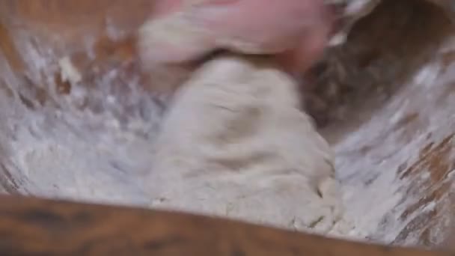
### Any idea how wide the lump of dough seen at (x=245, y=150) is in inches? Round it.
5

